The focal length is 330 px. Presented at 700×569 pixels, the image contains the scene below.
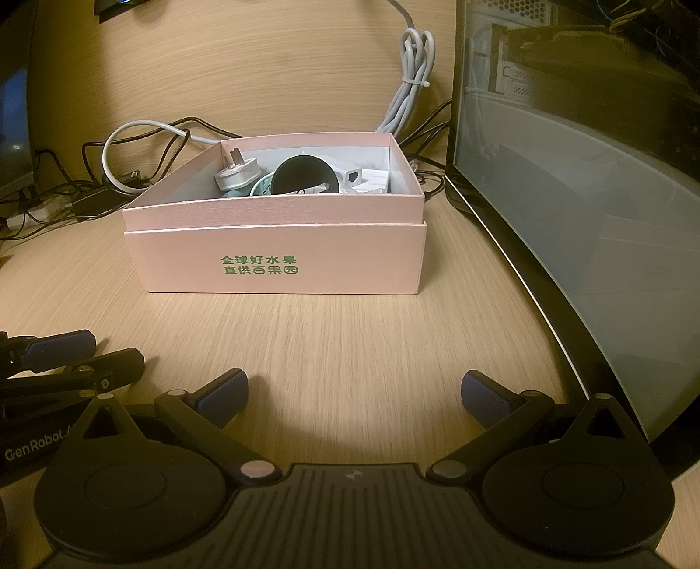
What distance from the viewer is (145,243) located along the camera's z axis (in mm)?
186

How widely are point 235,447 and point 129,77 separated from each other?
527 millimetres

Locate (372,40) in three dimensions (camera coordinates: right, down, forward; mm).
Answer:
(22, -320, 317)

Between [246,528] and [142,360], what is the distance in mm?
154

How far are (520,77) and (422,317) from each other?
191mm

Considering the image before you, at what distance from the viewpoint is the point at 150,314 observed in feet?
0.640

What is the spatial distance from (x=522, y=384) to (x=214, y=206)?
20.1 cm

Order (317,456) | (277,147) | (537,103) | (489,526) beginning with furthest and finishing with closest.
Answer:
(277,147) → (537,103) → (317,456) → (489,526)

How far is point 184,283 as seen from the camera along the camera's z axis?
0.207 meters

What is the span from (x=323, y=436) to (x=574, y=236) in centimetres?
15.9

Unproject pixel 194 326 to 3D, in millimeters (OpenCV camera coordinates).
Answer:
(-101, 20, 188)

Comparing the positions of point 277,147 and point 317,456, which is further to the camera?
point 277,147

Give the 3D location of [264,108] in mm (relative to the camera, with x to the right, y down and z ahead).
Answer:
(-119, -246, 369)

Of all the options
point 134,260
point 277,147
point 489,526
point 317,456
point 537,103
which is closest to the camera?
point 489,526

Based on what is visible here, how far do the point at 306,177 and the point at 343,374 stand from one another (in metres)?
0.135

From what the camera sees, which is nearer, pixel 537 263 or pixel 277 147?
pixel 537 263

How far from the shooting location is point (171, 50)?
298 mm

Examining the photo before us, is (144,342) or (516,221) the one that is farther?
(516,221)

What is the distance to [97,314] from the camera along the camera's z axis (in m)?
0.194

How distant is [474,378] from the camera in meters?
0.121

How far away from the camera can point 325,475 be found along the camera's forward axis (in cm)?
5.5

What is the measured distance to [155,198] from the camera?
0.211 meters

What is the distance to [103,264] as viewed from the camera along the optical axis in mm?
248
